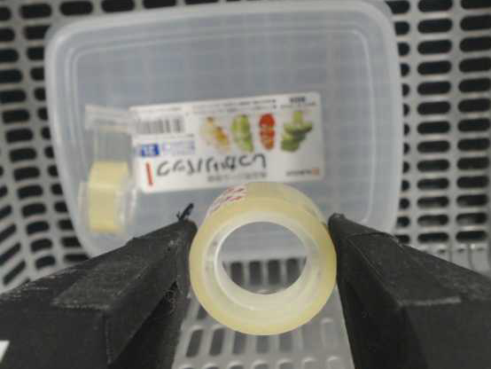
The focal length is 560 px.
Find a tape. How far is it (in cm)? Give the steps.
Location: (109, 175)
Edges: (103, 232), (110, 161)
Span in pixels = √((110 − 103)² + (232 − 161)²) = 71 px
True span ≈ 4.1 cm
Depth = focal length × true span ÷ span in pixels = 560 × 4.1 ÷ 71 = 32.3 cm
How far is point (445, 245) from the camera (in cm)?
44.6
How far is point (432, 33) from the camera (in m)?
0.399
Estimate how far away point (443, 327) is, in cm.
8.8
